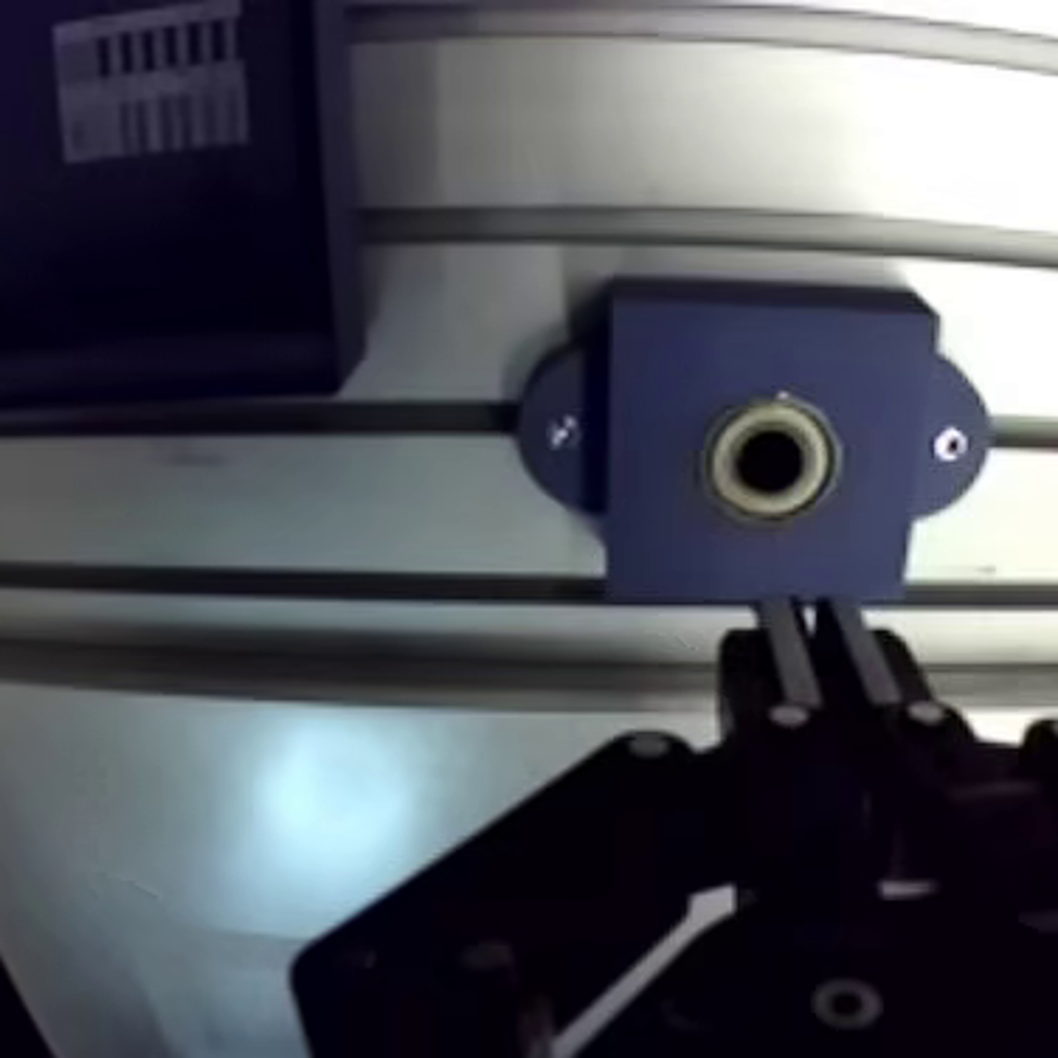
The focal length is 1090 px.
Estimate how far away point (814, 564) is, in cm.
26.2
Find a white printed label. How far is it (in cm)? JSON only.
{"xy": [150, 49], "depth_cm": 21.8}
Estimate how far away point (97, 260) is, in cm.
24.1
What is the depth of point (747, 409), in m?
0.24
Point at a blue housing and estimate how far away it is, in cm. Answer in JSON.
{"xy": [642, 451], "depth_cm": 24.9}
